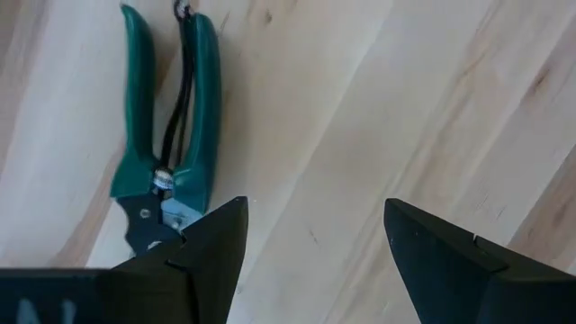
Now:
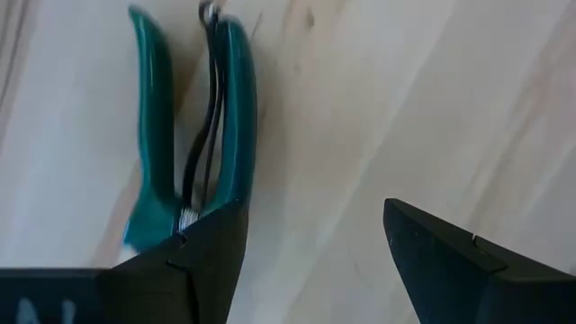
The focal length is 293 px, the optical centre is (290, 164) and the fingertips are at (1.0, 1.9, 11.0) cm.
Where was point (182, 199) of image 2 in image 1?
[159, 160]
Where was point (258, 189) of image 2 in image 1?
[224, 156]
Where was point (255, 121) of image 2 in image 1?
[219, 102]
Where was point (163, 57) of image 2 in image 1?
[147, 44]
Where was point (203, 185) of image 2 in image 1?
[177, 152]
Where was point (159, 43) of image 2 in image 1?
[144, 33]
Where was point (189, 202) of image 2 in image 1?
[166, 165]
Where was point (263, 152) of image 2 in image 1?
[228, 126]
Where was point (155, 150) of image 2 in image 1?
[137, 124]
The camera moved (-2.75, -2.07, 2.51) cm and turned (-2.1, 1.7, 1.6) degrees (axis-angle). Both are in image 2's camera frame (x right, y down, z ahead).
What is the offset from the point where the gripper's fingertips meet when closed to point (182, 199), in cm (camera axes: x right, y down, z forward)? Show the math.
Match in image 1: (159, 160)
Lens distortion: small
Without the rotation = (159, 160) rotated by (2.1, -1.7, -1.6) degrees = (148, 153)
Parallax in y = 153 - 199 = -46 px
Pixels from centre = 153 - 164 = -11 px
Depth = (focal length * move down - pixels from centre * move ahead) / parallax = (293 * (-2.07) - (-11) * 2.51) / (-46) = (-606.51 - (-27.61)) / (-46) = -578.9 / (-46) = 12.6 cm
Right of the camera = (x - centre x) * depth / focal length = (182 - 290) * 12.6 / 293 = -4.6 cm
Down from the camera = (y - centre y) * depth / focal length = (199 - 164) * 12.6 / 293 = 1.5 cm
From the fingertips = (right, down, depth) - fingertips = (-4.6, 1.5, 12.6) - (1.0, 1.9, 11.0) = (-5.6, -0.4, 1.6) cm
Between the fingers? no
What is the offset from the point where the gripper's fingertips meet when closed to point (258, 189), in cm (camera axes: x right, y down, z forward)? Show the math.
Match in image 1: (224, 156)
Lens distortion: small
Without the rotation = (224, 156) rotated by (2.1, -1.7, -1.6) degrees = (214, 147)
Parallax in x = 214 - 258 = -44 px
Pixels from centre = 214 - 290 = -76 px
Depth = (focal length * move right - pixels from centre * move ahead) / parallax = (293 * (-2.75) - (-76) * 2.51) / (-44) = (-805.75 - (-190.76)) / (-44) = -614.99 / (-44) = 14.0 cm
Right of the camera = (x - centre x) * depth / focal length = (258 - 290) * 14.0 / 293 = -1.5 cm
Down from the camera = (y - centre y) * depth / focal length = (189 - 164) * 14.0 / 293 = 1.2 cm
From the fingertips = (right, down, depth) - fingertips = (-1.5, 1.2, 14.0) - (1.0, 1.9, 11.0) = (-2.5, -0.7, 3.0) cm
Between the fingers? no
